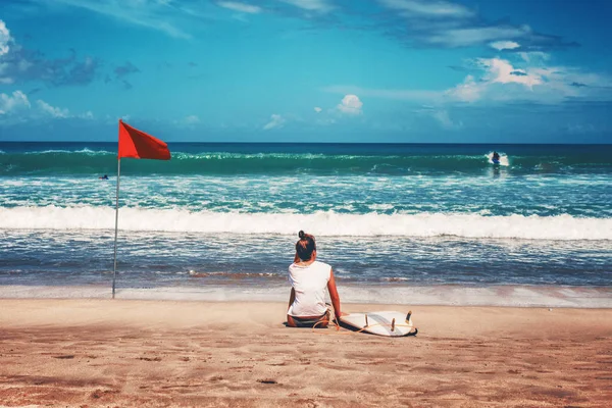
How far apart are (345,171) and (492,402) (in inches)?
1247

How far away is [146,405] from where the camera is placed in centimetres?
381

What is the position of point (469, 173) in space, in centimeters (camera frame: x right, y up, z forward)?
(1039, 191, 3441)

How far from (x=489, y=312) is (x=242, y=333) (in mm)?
3242

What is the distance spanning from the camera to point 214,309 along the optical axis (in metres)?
6.89

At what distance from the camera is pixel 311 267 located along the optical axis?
5.81 m

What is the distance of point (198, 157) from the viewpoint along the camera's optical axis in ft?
148

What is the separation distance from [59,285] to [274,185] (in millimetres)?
18789

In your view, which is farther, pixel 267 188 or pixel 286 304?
pixel 267 188

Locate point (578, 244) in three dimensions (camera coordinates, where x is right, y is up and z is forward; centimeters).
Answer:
(636, -94, 1262)

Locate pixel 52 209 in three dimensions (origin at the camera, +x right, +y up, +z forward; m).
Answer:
(-7.75, -0.17, 16.58)

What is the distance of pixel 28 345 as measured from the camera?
515 centimetres

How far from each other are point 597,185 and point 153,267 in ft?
81.2

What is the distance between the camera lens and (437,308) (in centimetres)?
717

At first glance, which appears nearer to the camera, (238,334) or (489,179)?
(238,334)

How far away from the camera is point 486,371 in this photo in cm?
458

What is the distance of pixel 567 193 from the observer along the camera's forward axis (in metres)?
23.7

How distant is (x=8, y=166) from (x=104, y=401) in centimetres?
3734

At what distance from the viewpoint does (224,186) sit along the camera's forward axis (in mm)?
26234

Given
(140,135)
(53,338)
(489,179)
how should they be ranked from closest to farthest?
(53,338) → (140,135) → (489,179)

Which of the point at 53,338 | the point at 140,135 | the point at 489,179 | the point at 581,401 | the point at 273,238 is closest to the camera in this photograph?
the point at 581,401

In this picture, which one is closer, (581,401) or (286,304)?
(581,401)

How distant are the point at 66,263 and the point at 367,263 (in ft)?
18.1
